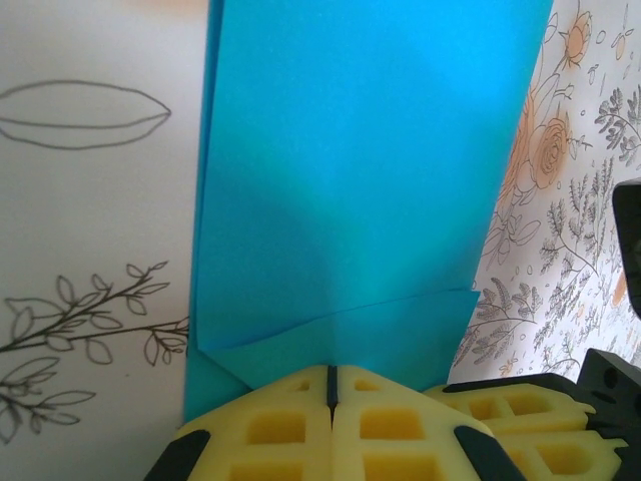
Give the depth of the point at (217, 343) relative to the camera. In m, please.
roughly 0.072m

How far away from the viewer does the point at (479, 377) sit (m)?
roughly 0.160m

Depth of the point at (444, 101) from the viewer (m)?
roughly 0.096m

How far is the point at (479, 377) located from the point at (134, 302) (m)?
roughly 0.144m

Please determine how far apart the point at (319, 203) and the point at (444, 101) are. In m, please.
roughly 0.044m

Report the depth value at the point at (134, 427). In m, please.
roughly 0.066m

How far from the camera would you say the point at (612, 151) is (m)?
roughly 0.195m

